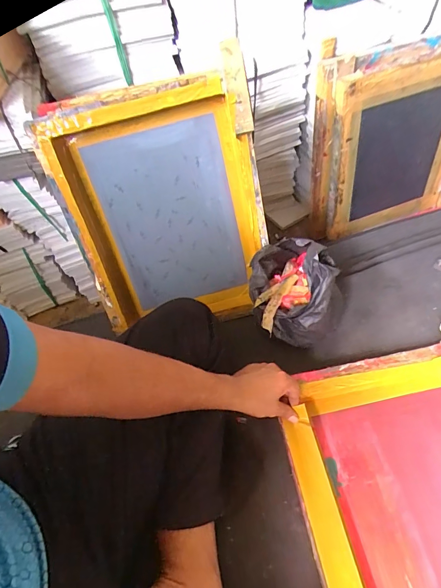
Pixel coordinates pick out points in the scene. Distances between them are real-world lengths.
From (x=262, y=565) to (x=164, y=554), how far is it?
0.149 meters

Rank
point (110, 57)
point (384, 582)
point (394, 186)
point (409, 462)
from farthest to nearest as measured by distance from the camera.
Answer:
1. point (394, 186)
2. point (110, 57)
3. point (409, 462)
4. point (384, 582)

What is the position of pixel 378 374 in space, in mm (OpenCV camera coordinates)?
(286, 147, 642)

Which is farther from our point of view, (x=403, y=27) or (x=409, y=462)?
(x=403, y=27)

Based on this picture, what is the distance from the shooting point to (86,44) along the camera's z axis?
0.664 m

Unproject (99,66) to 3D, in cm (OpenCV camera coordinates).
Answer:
(-24.3, -45.6, 71.0)

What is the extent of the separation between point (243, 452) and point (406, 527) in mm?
262

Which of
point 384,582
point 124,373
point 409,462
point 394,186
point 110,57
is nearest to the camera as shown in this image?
point 124,373

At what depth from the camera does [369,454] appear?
590mm

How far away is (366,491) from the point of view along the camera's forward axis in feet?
1.844

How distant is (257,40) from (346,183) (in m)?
0.383

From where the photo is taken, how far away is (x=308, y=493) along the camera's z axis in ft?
1.808

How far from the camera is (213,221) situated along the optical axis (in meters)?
0.696

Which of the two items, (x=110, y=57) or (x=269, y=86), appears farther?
(x=269, y=86)

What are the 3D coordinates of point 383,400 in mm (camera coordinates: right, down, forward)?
(292, 191, 635)

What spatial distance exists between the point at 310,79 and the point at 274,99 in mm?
99

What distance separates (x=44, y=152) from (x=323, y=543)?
2.414 feet

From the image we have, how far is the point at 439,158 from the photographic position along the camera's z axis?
94.4 centimetres

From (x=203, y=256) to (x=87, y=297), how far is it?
0.426 m

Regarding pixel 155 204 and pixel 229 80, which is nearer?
pixel 229 80

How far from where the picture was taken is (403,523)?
0.534 meters

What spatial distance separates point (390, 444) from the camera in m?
0.598

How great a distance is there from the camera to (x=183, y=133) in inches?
24.03
